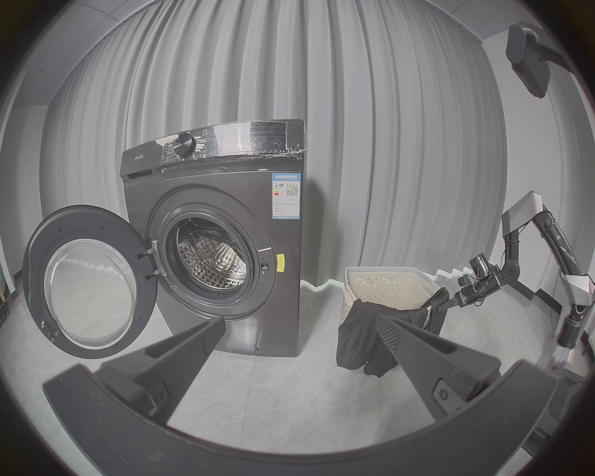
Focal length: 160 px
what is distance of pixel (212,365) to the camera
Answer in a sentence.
The depth is 52.6 cm.
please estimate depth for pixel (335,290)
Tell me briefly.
Somewhere near 107.1 cm.
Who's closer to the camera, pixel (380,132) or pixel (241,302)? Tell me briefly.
Should be pixel (241,302).
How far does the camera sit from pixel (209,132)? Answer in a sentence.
It's roughly 32.4 cm from the lens.
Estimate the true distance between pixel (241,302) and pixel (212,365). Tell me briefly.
Roughly 38.3 cm in a straight line.
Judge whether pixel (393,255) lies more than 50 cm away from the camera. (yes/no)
Yes
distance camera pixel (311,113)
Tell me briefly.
Depth: 79.3 cm.
